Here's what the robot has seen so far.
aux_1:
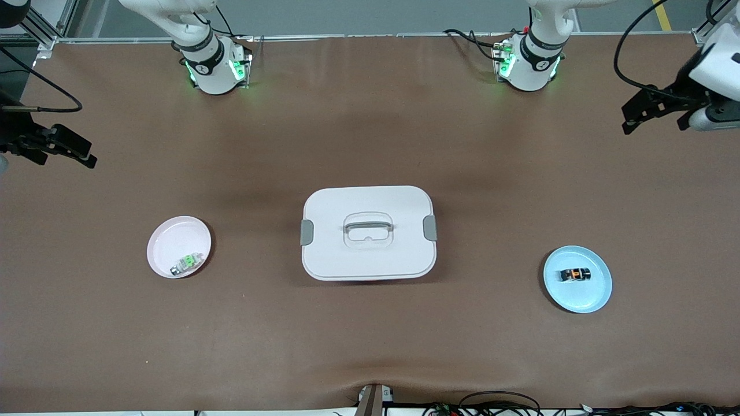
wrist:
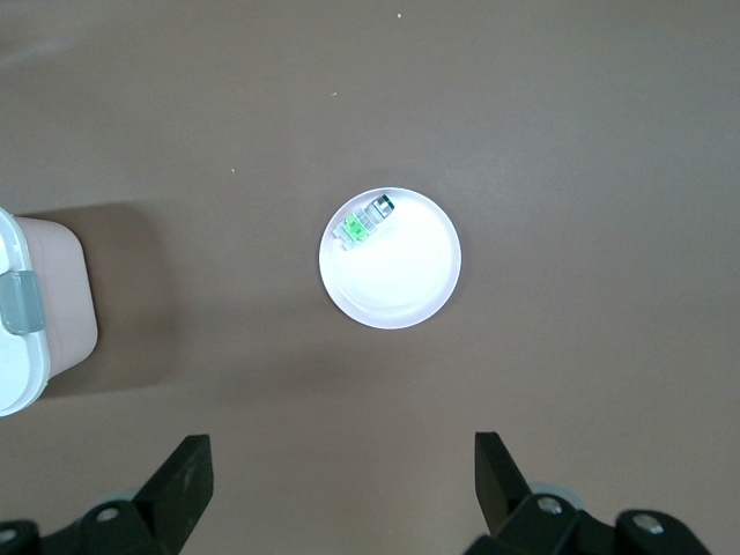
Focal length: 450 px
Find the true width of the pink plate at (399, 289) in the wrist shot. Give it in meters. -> Roughly 0.187 m.
